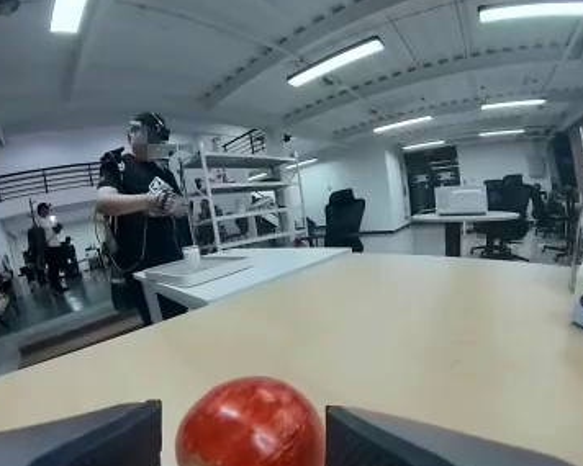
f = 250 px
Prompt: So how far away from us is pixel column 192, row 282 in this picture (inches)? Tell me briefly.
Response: The estimated depth of pixel column 192, row 282 from the camera is 24.2 in.

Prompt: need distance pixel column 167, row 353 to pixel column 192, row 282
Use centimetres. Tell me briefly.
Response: The real-world distance between pixel column 167, row 353 and pixel column 192, row 282 is approximately 34.6 cm.

